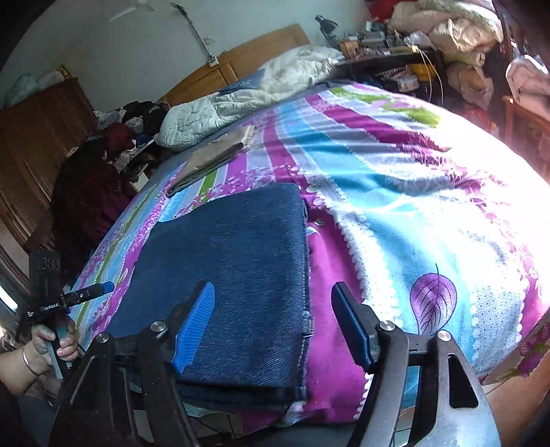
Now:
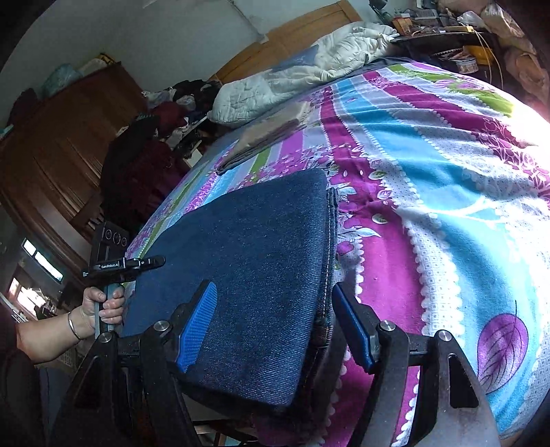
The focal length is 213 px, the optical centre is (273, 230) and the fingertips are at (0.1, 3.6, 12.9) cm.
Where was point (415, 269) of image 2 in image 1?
[347, 252]
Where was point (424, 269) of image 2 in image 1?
[354, 251]
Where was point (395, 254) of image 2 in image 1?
[330, 245]
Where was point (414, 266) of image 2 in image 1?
[346, 251]
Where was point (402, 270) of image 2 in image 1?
[337, 256]
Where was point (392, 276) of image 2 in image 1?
[331, 262]
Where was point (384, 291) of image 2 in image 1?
[326, 274]
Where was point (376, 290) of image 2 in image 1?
[321, 274]
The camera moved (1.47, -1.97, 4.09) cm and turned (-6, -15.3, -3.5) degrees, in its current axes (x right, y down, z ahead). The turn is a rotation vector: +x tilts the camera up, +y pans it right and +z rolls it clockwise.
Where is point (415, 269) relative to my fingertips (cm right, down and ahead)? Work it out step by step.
Match in image 1: (347, 252)
Lens distortion: too large to triangulate
Depth ≈ 12.7 cm
Right of the camera ≈ 10.3 cm
Down from the camera ≈ 2.8 cm
From the fingertips = (right, down, depth) − fingertips = (10.3, 2.8, 12.7) − (0.1, 3.6, 12.9) = (10.2, -0.8, -0.2) cm
Between the fingers? no
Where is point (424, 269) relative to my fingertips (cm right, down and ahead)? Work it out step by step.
Match in image 1: (354, 251)
Lens distortion: too large to triangulate
Depth ≈ 12.0 cm
Right of the camera ≈ 10.6 cm
Down from the camera ≈ 2.7 cm
From the fingertips = (right, down, depth) − fingertips = (10.6, 2.7, 12.0) − (0.1, 3.6, 12.9) = (10.5, -0.9, -0.9) cm
Between the fingers? no
